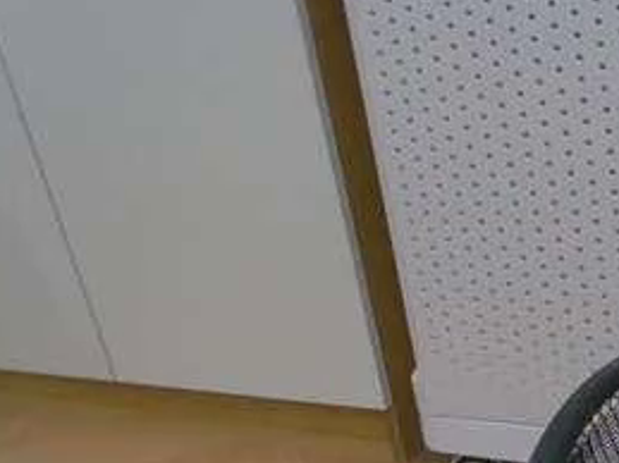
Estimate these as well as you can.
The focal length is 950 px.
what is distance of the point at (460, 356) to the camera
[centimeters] I'd estimate 84.9 cm.
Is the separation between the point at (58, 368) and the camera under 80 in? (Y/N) Y
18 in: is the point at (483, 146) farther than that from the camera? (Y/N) Y
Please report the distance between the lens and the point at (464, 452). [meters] Looks like 0.887 m.
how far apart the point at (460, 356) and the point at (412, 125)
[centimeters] Best guess: 21.5 cm.
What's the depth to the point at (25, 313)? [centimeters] Estimated at 124.6 cm.
